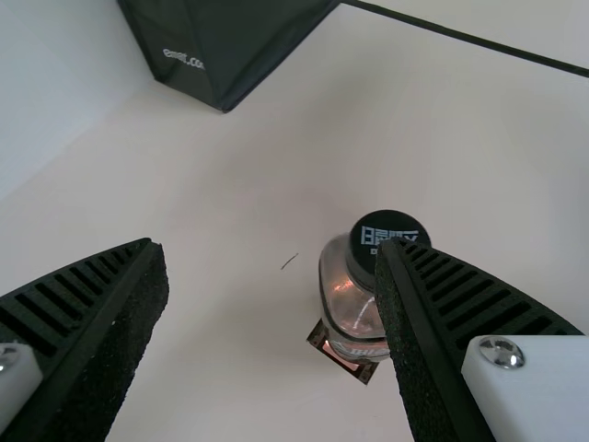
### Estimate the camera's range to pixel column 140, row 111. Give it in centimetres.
Roughly 46.4 cm

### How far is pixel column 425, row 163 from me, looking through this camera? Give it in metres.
Roughly 0.395 m

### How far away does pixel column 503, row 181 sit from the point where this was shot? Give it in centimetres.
Roughly 37.6 cm

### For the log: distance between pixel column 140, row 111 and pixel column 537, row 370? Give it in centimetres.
Roughly 49.6 cm

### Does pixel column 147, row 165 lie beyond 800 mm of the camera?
Nope

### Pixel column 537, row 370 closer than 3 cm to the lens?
Nope

